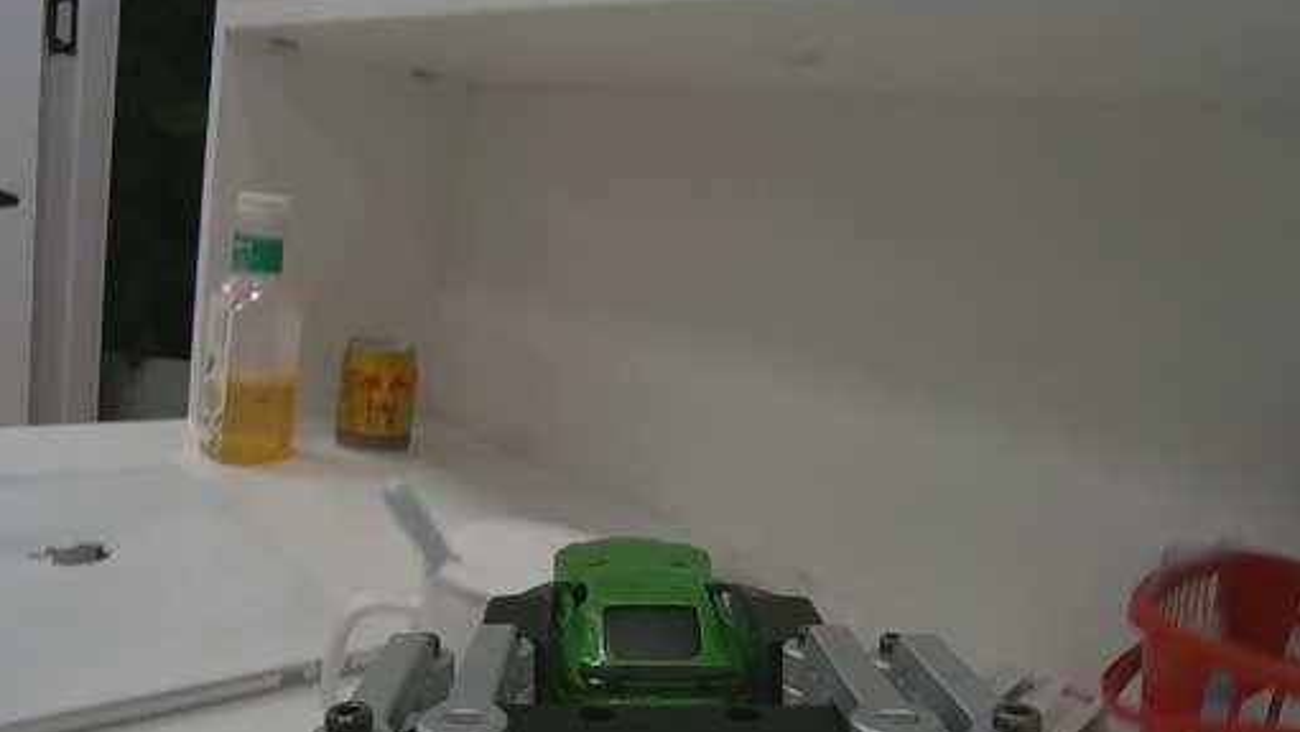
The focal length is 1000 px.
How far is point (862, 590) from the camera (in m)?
0.663
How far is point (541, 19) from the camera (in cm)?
54.3
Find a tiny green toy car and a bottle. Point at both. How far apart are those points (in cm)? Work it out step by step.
Tiny green toy car: at (651, 636), depth ≈ 18.2 cm
Bottle: at (256, 325), depth ≈ 74.9 cm
Offset across the image ≈ 28.3 cm
Depth offset = 74.9 − 18.2 = 56.7 cm
Distance = √(offset across the image² + depth offset²) = √(28.3² + 56.7²) = 63.4 cm
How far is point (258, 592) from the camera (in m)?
0.520
